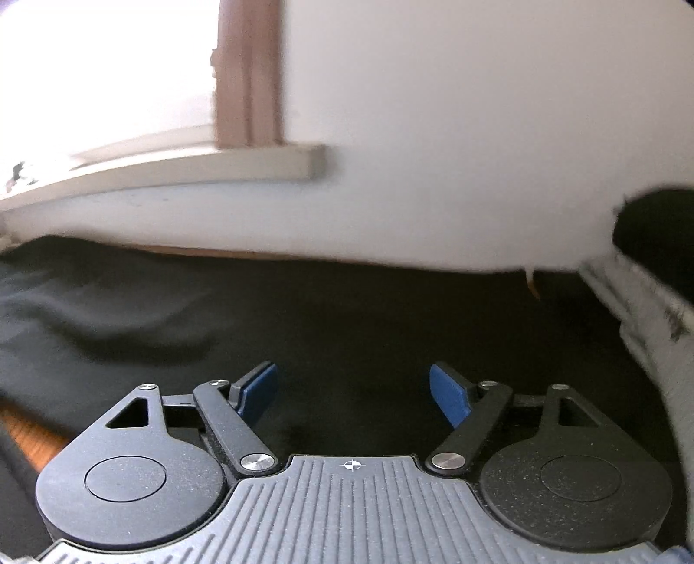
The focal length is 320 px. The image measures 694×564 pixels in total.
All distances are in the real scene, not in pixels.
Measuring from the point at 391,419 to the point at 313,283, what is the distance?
14.4 cm

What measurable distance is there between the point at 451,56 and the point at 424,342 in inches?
9.33

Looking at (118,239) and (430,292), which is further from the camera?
(118,239)

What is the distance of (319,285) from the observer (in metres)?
0.27

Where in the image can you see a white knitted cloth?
[650,329]

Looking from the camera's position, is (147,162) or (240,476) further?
(147,162)

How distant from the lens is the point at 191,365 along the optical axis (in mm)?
181

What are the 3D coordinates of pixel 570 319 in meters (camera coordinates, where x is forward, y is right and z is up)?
(0.231, 0.186, -0.023)

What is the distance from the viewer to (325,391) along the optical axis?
0.562ft

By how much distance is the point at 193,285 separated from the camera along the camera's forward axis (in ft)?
0.85

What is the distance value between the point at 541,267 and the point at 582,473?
302 mm

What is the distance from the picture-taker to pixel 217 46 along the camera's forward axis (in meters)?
0.23

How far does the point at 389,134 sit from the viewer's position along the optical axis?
0.849ft

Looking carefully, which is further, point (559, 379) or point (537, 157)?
point (537, 157)

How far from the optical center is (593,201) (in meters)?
0.25

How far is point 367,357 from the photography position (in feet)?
0.64

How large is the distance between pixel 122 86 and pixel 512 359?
2.044ft

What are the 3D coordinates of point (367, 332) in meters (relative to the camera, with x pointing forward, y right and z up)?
(0.216, 0.010, -0.027)
